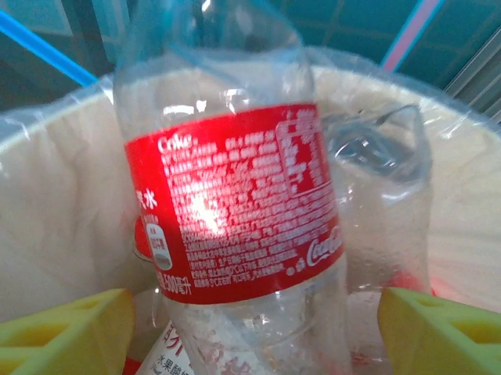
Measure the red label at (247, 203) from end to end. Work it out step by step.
Physical size: about 5.4 cm
Edge pixels: (145, 226), (331, 186)
Size in the image = sqrt((331 - 145)^2 + (226 - 186)^2) = 190 px
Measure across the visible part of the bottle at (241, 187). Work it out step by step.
Physical size: about 5.4 cm
Edge pixels: (140, 206), (329, 171)
Size in the image = sqrt((329 - 140)^2 + (206 - 171)^2) = 192 px
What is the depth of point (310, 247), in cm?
8.1
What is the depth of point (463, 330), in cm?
7.0
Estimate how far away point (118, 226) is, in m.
0.164
